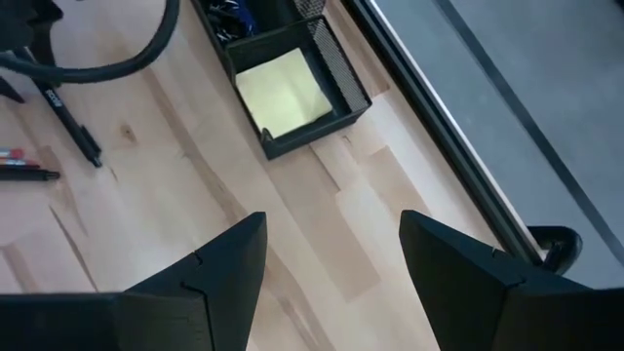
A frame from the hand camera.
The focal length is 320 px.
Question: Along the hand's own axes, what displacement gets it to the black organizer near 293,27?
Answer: left 1.2 in, up 3.3 in, forward 10.5 in

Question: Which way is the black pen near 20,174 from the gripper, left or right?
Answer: left

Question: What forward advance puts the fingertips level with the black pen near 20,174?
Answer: 6.0 in

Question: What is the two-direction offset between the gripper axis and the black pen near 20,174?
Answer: left 10.1 in, down 1.5 in

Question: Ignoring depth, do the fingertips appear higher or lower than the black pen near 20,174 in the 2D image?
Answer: lower

